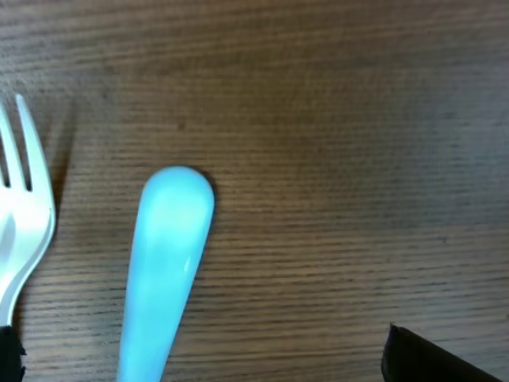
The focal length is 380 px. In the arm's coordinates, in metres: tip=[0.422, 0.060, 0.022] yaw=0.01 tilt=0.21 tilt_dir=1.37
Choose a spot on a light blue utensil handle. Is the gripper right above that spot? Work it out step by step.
Light blue utensil handle: pixel (175, 208)
Spot straight below the gripper: (196, 288)
Gap right in the picture ≈ -0.007 m
Gap up in the picture ≈ 0.028 m
Picture right, in the arm's axes = (cos(yaw), sin(yaw)) = (cos(0.01), sin(0.01)) = (1.000, 0.010)
Picture up, in the arm's axes = (-sin(yaw), cos(yaw)) = (-0.010, 1.000)
Move = gap right × picture right + gap up × picture up = -0.007 × (1.000, 0.010) + 0.028 × (-0.010, 1.000) = (-0.007, 0.028) m
New position = tip + move = (0.422, 0.060) + (-0.007, 0.028) = (0.415, 0.088) m
Length of the move = √((-0.007)² + 0.028²) = 0.029 m
Lined up (within 0.02 m)? 0.029 ≥ 0.02, so no
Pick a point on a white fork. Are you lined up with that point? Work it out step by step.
White fork: pixel (9, 212)
Spot straight below the gripper: (196, 288)
Gap right in the picture ≈ -0.060 m
Gap up in the picture ≈ 0.026 m
Picture right, in the arm's axes = (cos(yaw), sin(yaw)) = (cos(0.01), sin(0.01)) = (1.000, 0.010)
Picture up, in the arm's axes = (-sin(yaw), cos(yaw)) = (-0.010, 1.000)
Move = gap right × picture right + gap up × picture up = -0.060 × (1.000, 0.010) + 0.026 × (-0.010, 1.000) = (-0.060, 0.025) m
New position = tip + move = (0.422, 0.060) + (-0.060, 0.025) = (0.362, 0.085) m
Length of the move = √((-0.060)² + 0.025²) = 0.065 m
Lined up (within 0.02 m)? 0.065 ≥ 0.02, so no
